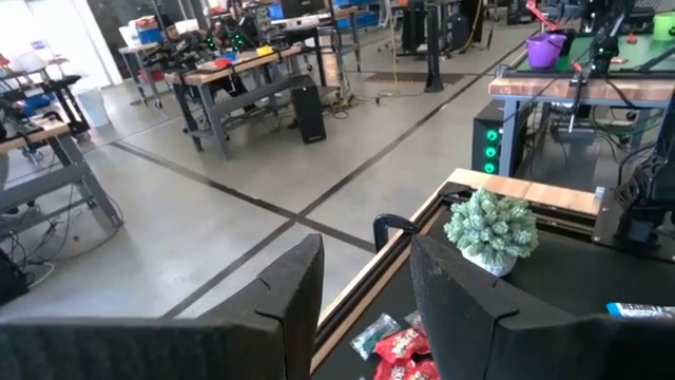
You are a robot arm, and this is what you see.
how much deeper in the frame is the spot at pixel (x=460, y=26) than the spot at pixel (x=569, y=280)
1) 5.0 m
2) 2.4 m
1)
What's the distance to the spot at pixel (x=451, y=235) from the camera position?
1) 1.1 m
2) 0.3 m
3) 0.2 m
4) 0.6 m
4)
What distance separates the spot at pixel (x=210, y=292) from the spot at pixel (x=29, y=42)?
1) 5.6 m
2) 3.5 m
1)
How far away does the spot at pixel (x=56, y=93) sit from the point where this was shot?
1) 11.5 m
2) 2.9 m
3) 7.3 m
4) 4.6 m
4)
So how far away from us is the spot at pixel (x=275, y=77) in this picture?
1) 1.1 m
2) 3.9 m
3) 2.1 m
2)
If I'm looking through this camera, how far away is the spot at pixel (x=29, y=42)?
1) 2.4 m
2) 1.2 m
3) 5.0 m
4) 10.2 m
3)
